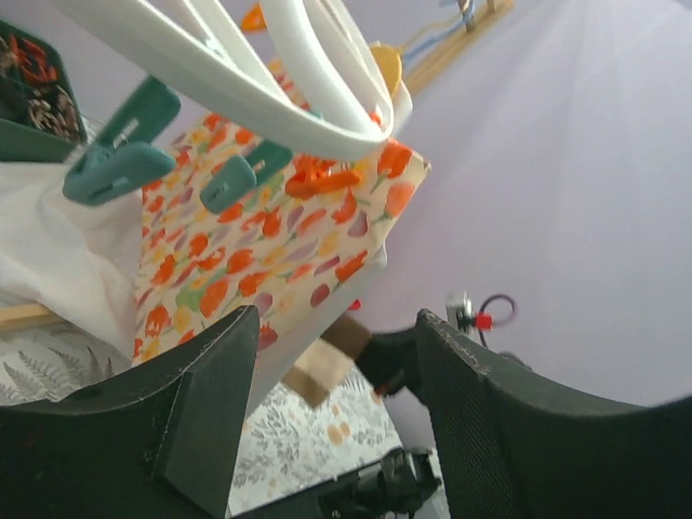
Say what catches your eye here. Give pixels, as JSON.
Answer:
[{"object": "teal clip", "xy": [119, 156]}]

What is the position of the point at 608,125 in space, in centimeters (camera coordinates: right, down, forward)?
(55.0, -27.9, 85.1)

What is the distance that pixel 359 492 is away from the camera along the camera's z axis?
0.68 meters

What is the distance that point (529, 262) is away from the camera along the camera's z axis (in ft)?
2.92

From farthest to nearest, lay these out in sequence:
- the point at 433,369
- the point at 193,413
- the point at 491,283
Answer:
1. the point at 491,283
2. the point at 433,369
3. the point at 193,413

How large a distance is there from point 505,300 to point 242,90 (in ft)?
2.87

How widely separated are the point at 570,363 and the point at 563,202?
32.5 cm

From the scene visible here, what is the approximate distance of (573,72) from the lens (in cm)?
91.2

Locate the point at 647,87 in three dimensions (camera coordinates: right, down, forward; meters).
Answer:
(0.611, -0.348, 0.826)

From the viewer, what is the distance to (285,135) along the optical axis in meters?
0.16

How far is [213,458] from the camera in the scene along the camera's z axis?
10.2 centimetres

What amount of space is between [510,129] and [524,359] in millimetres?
515

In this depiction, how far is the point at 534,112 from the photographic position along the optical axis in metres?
0.94

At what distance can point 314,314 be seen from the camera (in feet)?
1.20

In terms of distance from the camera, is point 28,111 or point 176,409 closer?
point 176,409

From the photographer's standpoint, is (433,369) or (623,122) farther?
(623,122)

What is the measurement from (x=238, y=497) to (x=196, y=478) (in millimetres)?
533

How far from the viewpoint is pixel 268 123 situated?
0.15 meters
